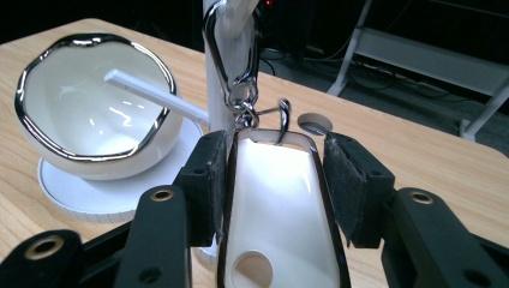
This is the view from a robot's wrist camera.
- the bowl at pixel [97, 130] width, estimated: 12.4 centimeters
